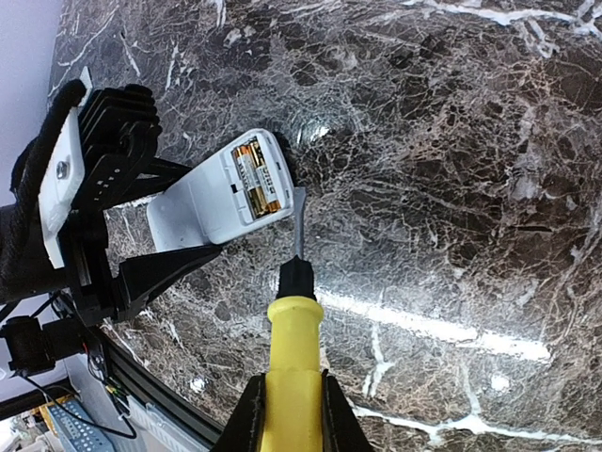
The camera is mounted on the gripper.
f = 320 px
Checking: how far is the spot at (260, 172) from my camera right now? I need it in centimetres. 18.2cm
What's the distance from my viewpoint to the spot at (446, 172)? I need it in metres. 0.140m
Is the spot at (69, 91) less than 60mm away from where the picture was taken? no
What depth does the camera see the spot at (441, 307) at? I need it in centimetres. 14.8cm
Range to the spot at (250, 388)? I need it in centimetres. 8.0cm
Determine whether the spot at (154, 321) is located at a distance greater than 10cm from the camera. yes
